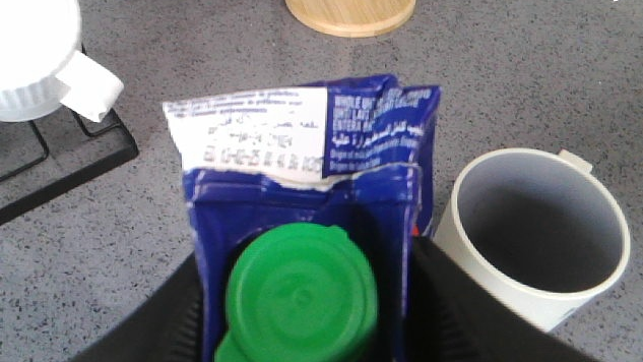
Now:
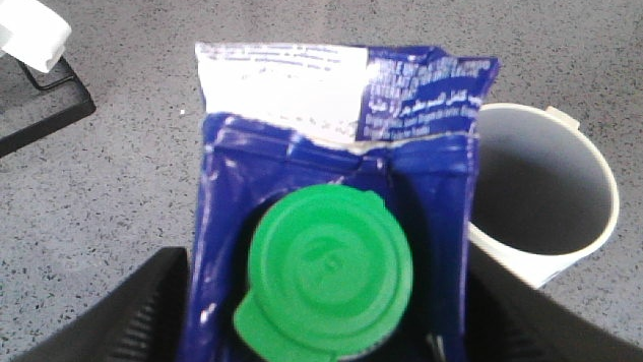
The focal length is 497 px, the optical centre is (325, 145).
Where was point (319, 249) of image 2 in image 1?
moved
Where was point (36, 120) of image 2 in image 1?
[85, 164]
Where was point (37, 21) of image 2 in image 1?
[94, 79]
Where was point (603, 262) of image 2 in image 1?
[625, 301]
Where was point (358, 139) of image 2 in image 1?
moved
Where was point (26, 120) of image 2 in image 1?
[77, 164]
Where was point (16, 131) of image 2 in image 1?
[68, 174]
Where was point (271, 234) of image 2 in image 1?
moved
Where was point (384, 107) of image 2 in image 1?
moved
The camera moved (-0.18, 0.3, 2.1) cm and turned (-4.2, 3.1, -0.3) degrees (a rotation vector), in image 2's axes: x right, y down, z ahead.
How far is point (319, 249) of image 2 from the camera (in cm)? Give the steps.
Match in image 1: it moved, so can't triangulate
Estimated depth ≈ 8.7 cm
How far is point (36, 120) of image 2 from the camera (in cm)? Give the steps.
Match in image 1: (85, 164)
Lens distortion: small
With the camera's turn undone = (85, 164) rotated by (4.2, -3.1, 0.3) degrees = (51, 126)
Parallax in x = 51 − 36 = 15 px
Pixels from centre = 51 − 325 = -274 px
Depth = (focal length × move right − pixels from centre × move ahead) ÷ parallax = (497 × (-0.18) − (-274) × 2.1) ÷ 15 = (-89.46 − (-575.4)) ÷ 15 = 485.94 ÷ 15 = 32.4 cm
